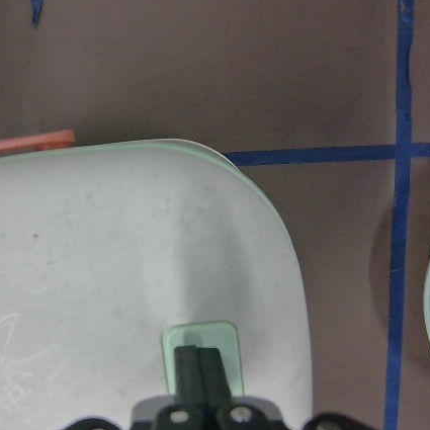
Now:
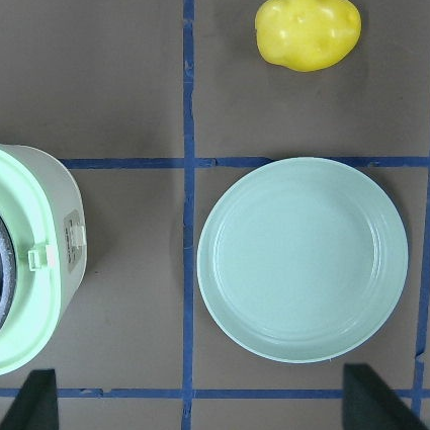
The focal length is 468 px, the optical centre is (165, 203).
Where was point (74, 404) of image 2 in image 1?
out of view
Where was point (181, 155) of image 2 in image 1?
[391, 140]
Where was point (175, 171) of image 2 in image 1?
[381, 164]
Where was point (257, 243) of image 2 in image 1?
out of view
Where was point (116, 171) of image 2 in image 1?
[295, 167]
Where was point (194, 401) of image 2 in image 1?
out of view
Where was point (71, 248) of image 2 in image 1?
hidden
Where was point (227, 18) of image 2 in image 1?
out of view
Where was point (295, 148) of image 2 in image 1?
out of view
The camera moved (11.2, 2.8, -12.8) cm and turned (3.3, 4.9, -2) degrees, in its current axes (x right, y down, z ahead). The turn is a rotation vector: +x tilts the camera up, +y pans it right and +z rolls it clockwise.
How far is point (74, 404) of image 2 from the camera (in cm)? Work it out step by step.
Same point in image 1: out of view, so can't triangulate
Depth by eye ≈ 49.4 cm
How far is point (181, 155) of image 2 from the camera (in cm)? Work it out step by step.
Same point in image 1: (391, 140)
Lens distortion: small
With the camera's turn undone = (391, 140) rotated by (-3.3, -4.9, 2) degrees = (344, 176)
Parallax in x = 344 - 181 = 163 px
Pixels from centre = 344 - 165 = 179 px
Depth = (focal length × move right - pixels from centre × move ahead) / parallax = (468 × 11.2 - 179 × (-12.8)) / 163 = (5241.6 - (-2291.2)) / 163 = 7532.8 / 163 = 46.2 cm
